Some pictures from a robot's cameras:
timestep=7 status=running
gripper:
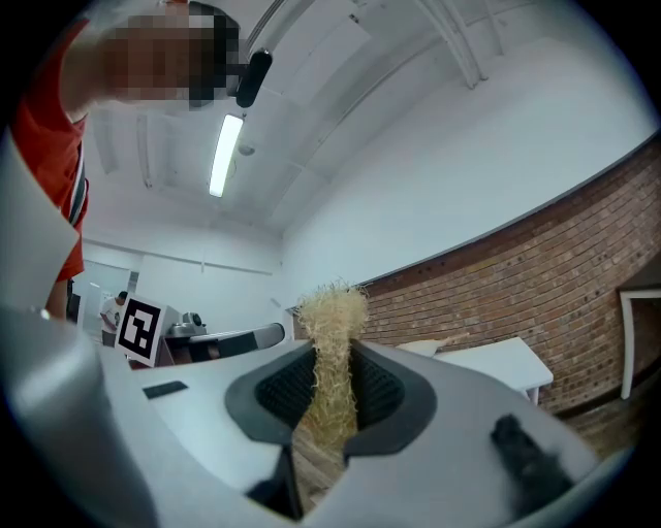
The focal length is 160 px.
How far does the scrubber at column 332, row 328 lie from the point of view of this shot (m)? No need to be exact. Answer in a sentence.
Measured from the camera, the scrubber at column 332, row 328 is 0.1 m away.

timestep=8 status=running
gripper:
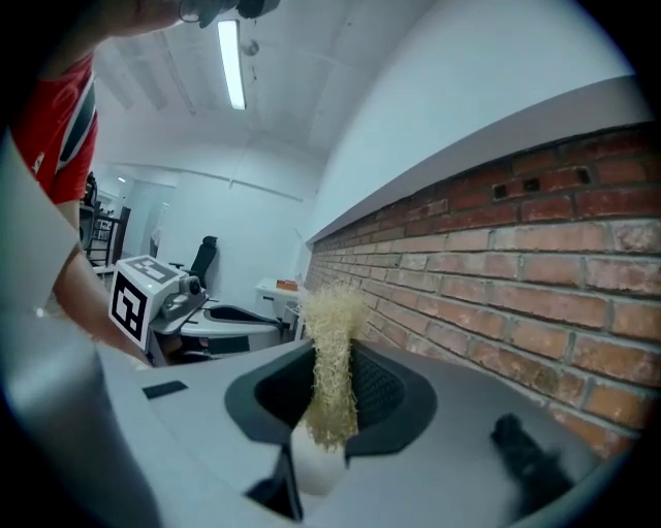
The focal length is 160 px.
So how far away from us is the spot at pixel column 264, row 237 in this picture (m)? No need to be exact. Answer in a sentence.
The range from the camera to the spot at pixel column 264, row 237 is 2.3 m.

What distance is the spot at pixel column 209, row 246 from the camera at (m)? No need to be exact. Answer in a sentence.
The depth at the spot at pixel column 209, row 246 is 1.9 m.

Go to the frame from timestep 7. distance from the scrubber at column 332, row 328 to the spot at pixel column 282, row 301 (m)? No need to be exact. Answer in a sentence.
The segment joining the scrubber at column 332, row 328 and the spot at pixel column 282, row 301 has a length of 2.9 m.

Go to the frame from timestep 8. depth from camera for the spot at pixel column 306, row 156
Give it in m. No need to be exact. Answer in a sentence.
The image puts the spot at pixel column 306, row 156 at a depth of 2.4 m.

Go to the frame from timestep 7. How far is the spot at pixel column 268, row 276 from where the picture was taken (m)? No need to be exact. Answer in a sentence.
The z-distance from the camera to the spot at pixel column 268, row 276 is 2.8 m.

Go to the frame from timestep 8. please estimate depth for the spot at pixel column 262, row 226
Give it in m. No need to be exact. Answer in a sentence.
From where the picture was taken, the spot at pixel column 262, row 226 is about 2.3 m away.

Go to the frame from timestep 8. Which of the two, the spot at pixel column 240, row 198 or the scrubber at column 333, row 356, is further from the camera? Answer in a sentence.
Of the pair the spot at pixel column 240, row 198 and the scrubber at column 333, row 356, the one farther out is the spot at pixel column 240, row 198.

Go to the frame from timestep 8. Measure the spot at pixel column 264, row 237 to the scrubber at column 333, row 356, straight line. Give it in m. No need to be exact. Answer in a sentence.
In the real scene, the spot at pixel column 264, row 237 and the scrubber at column 333, row 356 are separated by 2.5 m, point to point.

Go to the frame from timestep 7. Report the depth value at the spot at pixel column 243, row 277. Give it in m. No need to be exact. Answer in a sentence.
Seen from the camera, the spot at pixel column 243, row 277 lies at a depth of 2.5 m.

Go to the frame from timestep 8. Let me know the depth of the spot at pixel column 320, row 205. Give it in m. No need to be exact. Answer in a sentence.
From where the picture was taken, the spot at pixel column 320, row 205 is about 1.7 m away.

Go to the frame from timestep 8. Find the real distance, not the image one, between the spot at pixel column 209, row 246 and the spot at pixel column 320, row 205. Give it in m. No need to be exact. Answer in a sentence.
The distance of the spot at pixel column 209, row 246 from the spot at pixel column 320, row 205 is about 1.8 m.

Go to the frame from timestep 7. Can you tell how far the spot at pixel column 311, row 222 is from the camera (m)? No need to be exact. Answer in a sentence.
The z-distance from the camera to the spot at pixel column 311, row 222 is 2.5 m.

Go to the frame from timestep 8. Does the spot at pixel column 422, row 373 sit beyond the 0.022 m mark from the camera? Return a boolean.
True

